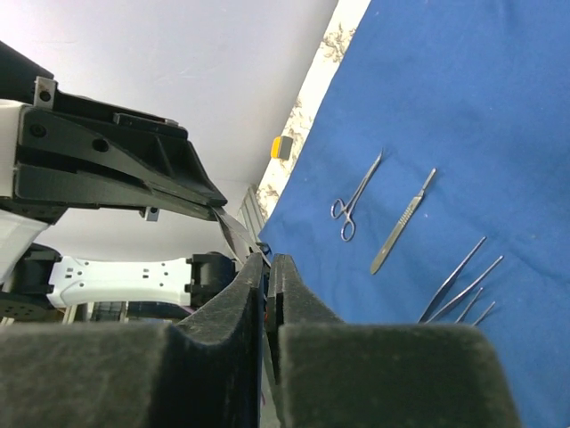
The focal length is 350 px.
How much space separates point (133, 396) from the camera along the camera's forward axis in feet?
0.098

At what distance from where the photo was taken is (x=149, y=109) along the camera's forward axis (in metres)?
0.662

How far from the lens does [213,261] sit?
0.558 metres

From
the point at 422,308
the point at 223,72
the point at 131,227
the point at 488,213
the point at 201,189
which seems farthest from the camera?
the point at 131,227

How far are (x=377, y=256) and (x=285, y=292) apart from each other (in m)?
0.305

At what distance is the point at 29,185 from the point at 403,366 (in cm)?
23.7

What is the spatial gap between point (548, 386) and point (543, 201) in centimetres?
12.0

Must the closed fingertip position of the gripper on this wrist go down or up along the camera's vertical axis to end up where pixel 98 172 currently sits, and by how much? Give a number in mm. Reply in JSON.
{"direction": "up", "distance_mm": 45}

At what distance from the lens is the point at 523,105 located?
26.9 cm

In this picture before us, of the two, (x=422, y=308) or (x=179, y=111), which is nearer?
(x=422, y=308)

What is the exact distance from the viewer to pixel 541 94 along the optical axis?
0.259m

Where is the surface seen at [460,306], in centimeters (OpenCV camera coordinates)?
(14.1, 7.3, 28.2)

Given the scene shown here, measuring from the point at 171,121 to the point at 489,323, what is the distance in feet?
0.917

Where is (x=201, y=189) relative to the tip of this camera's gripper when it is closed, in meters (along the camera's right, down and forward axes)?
(-0.045, -0.034, 0.065)

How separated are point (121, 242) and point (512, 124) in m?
0.800

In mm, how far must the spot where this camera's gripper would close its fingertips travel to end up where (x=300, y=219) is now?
412

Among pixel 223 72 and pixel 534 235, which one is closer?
pixel 534 235

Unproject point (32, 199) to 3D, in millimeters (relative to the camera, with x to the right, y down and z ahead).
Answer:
(-153, -10, 209)

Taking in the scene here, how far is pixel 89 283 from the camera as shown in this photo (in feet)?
1.637

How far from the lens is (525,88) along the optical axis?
27.0cm

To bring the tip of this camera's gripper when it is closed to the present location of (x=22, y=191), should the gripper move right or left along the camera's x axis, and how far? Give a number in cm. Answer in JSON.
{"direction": "left", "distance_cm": 14.8}

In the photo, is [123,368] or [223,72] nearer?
[123,368]

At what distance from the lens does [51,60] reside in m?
0.580

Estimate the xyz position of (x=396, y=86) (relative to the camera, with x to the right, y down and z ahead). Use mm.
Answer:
(129, -152, 409)

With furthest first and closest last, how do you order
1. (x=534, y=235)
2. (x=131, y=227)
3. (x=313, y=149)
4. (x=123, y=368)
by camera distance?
(x=131, y=227) → (x=313, y=149) → (x=534, y=235) → (x=123, y=368)

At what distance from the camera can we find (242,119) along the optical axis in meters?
0.716

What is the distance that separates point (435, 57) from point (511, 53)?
0.284 feet
